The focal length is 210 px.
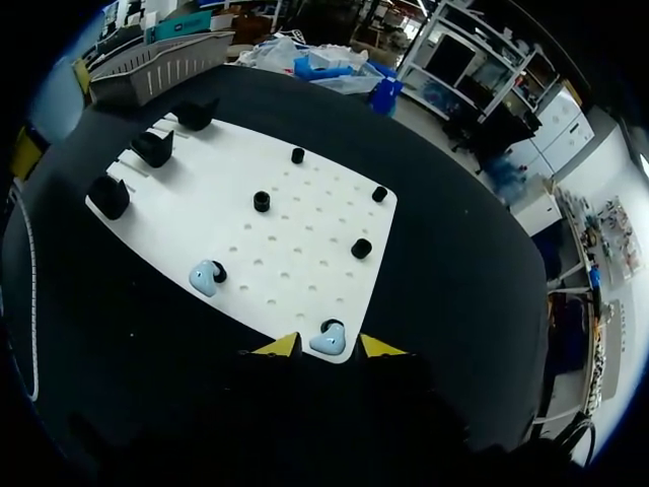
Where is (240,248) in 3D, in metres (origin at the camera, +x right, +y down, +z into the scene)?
(-0.060, -0.005, 0.138)

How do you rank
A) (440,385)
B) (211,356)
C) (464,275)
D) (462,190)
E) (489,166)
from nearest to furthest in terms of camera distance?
(211,356) < (440,385) < (464,275) < (462,190) < (489,166)

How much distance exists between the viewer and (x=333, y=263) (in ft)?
0.497

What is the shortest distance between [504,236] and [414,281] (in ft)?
0.751

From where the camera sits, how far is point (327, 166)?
18.7 cm

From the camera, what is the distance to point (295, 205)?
16.2cm

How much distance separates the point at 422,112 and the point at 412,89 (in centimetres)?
37.8

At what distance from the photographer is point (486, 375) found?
156 mm

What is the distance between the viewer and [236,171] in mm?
161

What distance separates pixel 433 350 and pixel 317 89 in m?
0.386

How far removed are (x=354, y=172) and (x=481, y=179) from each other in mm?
2574

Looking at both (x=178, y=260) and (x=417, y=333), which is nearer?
(x=178, y=260)

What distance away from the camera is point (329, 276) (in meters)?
0.147

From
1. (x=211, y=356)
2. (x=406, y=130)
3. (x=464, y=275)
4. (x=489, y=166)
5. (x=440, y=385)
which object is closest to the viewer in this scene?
(x=211, y=356)

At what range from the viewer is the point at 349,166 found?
20.7 cm

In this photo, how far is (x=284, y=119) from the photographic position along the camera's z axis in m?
0.217

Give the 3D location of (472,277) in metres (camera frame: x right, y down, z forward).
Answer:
(0.157, 0.025, 0.197)

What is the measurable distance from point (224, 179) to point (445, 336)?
0.234m

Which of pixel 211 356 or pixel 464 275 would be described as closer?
pixel 211 356

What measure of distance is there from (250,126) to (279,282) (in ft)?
0.602

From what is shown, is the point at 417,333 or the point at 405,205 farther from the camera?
the point at 405,205

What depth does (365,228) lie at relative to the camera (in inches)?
6.73

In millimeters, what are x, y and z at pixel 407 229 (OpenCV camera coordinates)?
(74, -24, 194)
